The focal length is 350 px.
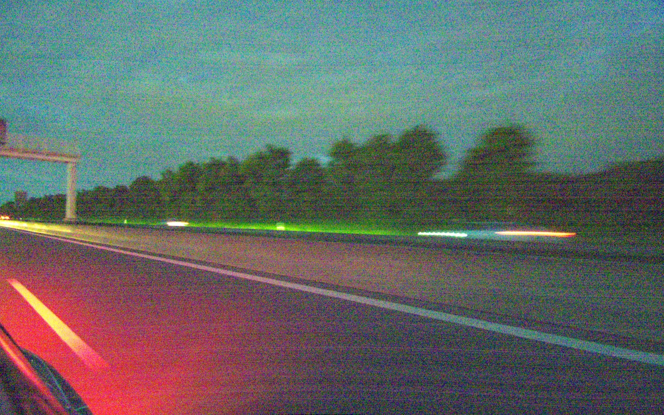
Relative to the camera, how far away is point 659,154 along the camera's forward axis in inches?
898

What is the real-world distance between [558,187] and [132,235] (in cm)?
2704

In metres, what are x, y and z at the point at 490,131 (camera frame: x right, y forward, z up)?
(12.73, 26.89, 5.70)

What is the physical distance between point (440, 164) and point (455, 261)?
28.4 m

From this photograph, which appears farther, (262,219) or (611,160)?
(262,219)

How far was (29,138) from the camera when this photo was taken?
27926 millimetres

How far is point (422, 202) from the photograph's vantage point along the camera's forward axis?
31467mm

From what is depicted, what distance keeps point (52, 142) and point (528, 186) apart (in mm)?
38424

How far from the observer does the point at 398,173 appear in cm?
3481

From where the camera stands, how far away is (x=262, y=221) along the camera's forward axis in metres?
47.2

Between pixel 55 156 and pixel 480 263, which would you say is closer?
pixel 480 263

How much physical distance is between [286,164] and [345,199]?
43.7 feet

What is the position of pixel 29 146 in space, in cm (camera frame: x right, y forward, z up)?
(-2334, 2707, 460)

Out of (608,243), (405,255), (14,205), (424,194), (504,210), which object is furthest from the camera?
(14,205)

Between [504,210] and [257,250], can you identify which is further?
[504,210]

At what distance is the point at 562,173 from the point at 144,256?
2691 cm

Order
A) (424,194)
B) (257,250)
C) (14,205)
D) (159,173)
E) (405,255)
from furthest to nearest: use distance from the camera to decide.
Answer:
(159,173)
(14,205)
(424,194)
(257,250)
(405,255)

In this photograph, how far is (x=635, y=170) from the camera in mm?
21913

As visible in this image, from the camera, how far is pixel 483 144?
92.2 ft

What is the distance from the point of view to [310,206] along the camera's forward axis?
136 ft

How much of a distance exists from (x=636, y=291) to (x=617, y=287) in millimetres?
168

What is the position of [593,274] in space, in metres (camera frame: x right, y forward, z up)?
(3.22, 4.17, -0.80)

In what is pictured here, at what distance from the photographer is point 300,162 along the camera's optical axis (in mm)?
41892
